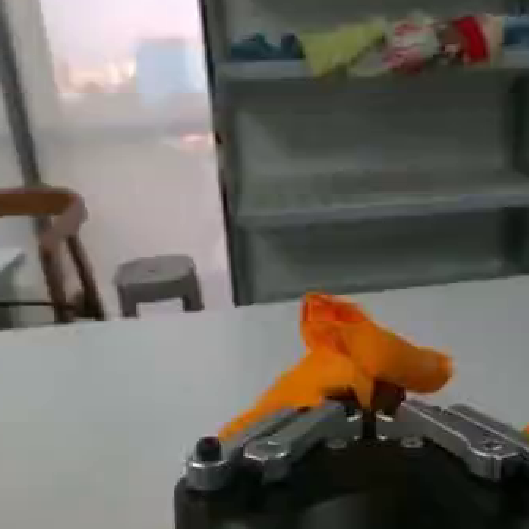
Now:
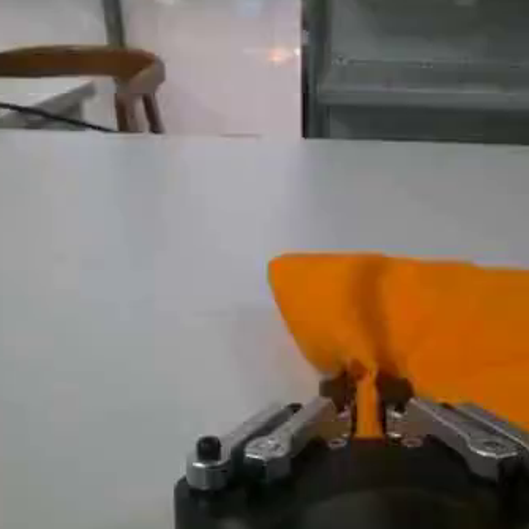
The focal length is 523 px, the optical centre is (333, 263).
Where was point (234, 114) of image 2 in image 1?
[157, 234]
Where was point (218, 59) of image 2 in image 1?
[136, 185]
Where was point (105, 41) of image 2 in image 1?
[20, 181]
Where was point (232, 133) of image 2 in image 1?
[158, 252]
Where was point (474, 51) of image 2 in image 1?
[375, 158]
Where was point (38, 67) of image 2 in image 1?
out of view
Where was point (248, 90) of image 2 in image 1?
[169, 210]
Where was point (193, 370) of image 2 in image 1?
out of view
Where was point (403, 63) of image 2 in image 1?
[313, 177]
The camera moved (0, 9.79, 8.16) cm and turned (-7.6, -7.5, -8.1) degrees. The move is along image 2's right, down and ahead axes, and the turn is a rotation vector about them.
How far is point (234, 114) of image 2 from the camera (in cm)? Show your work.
Same point in image 1: (157, 234)
Lens distortion: small
With the camera's turn undone = (157, 234) rotated by (7.6, 7.5, 8.1) degrees = (238, 146)
Disparity in y = 146 - 114 = 32 px
Pixels from centre = 146 - 263 = -117 px
Depth = (focal length × move down - pixels from centre × move ahead) / disparity = (523 × 9.79 - (-117) × 8.16) / 32 = (5120.17 - (-954.72)) / 32 = 6074.89 / 32 = 189.8 cm
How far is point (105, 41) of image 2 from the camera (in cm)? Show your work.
Same point in image 1: (20, 181)
Lens distortion: small
With the camera's turn undone = (20, 181) rotated by (7.6, 7.5, 8.1) degrees = (116, 78)
Disparity in y = 78 - 41 = 37 px
Pixels from centre = 78 - 263 = -185 px
Depth = (focal length × move down - pixels from centre × move ahead) / disparity = (523 × 9.79 - (-185) × 8.16) / 37 = (5120.17 - (-1509.6)) / 37 = 6629.77 / 37 = 179.2 cm
